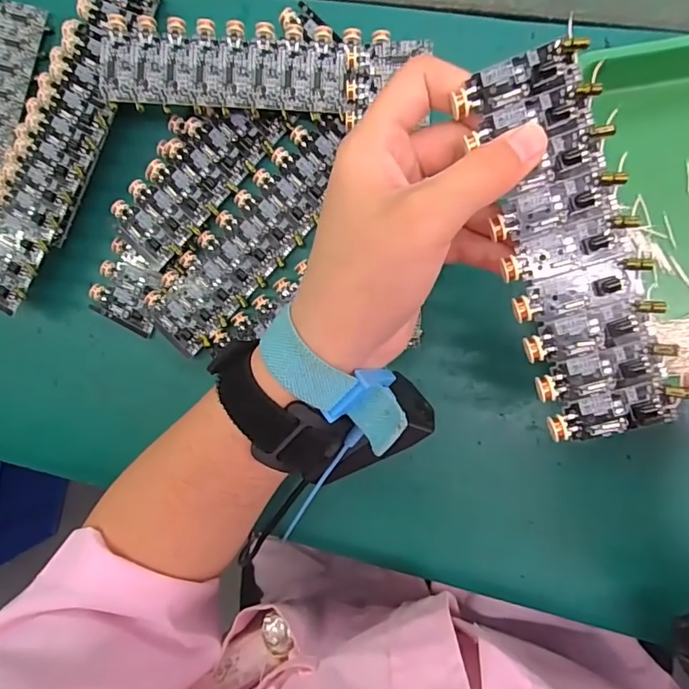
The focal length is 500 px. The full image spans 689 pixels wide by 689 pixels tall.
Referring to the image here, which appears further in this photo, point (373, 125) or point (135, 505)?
point (135, 505)

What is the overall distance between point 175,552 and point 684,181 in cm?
30.6

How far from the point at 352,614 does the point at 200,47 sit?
12.77 inches

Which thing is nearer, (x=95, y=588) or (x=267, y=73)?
(x=95, y=588)

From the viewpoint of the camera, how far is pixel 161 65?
0.256m

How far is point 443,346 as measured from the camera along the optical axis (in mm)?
276

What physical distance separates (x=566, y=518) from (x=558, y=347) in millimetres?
129

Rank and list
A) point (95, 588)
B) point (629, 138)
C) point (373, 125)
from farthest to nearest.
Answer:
point (629, 138)
point (95, 588)
point (373, 125)

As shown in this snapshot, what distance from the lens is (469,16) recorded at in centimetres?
26.8

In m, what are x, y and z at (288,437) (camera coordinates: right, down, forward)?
(-0.023, 0.038, 0.199)

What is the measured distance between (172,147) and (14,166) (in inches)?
3.61

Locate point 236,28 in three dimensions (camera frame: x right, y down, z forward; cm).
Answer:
(-5.7, -16.7, 25.8)

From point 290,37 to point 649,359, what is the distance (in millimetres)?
232

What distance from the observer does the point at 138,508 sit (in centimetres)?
23.2

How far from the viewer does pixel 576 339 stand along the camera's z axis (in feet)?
0.624

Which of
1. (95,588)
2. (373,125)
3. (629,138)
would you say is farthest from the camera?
(629,138)

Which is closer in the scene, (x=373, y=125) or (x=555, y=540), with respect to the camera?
(x=373, y=125)

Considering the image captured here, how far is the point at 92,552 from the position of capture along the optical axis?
22.3 cm

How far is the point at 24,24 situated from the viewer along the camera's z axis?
28.5cm

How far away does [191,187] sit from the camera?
27.6 cm

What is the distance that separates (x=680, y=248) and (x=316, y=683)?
0.859 ft

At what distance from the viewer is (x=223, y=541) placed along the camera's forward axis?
0.242m

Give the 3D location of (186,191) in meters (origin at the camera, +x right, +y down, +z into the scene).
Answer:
(-0.091, -0.087, 0.276)
